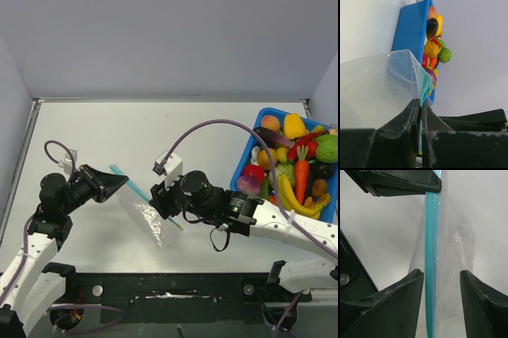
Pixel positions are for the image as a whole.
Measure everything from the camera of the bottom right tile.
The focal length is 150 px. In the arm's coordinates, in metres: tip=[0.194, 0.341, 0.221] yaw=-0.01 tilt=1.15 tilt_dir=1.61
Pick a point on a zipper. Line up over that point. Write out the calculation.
Zipper: at (430, 240)
Going straight down, the gripper lands at: (450, 285)
Gap right in the image ≈ -0.010 m
Gap up in the image ≈ 0.032 m
Image right, in the arm's axes = (cos(yaw), sin(yaw)) = (cos(-0.01), sin(-0.01)) = (1.000, -0.010)
Image up, in the arm's axes = (-sin(yaw), cos(yaw)) = (0.010, 1.000)
Move = gap right * image right + gap up * image up = -0.010 * (1.000, -0.010) + 0.032 * (0.010, 1.000) = (-0.010, 0.032) m
Target = tip + move = (0.194, 0.341) + (-0.010, 0.032) = (0.184, 0.373) m
Distance to move = sqrt((-0.010)^2 + 0.032^2) = 0.034 m
Lined up to begin with (within 0.02 m)? 0.034 >= 0.02, so no
